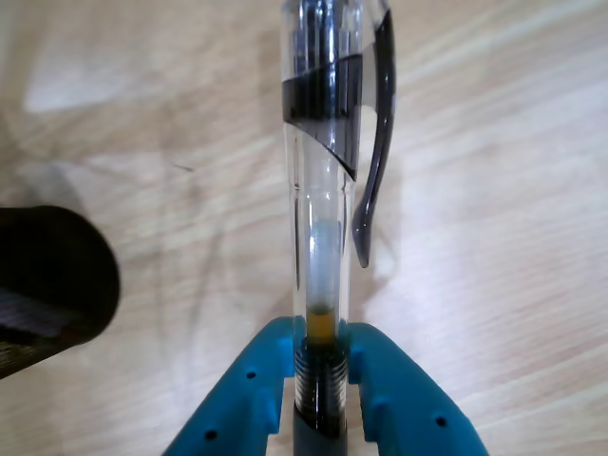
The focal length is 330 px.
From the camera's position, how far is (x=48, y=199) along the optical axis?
0.203 meters

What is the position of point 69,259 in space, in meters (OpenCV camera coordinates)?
(-0.117, 0.006, 0.186)

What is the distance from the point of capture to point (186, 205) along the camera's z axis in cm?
18.6

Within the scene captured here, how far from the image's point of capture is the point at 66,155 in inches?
7.85

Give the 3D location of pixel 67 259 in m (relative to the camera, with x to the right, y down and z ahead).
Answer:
(-0.117, 0.006, 0.185)

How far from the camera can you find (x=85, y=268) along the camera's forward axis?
7.42 inches

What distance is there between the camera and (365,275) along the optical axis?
159 mm

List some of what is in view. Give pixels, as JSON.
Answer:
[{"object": "pen holder", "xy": [52, 275]}]

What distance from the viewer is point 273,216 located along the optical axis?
0.574ft

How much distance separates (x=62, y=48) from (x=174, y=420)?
0.224 metres

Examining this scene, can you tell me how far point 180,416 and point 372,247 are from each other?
0.440ft

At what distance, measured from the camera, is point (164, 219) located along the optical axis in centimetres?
18.9

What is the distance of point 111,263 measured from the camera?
0.196 m
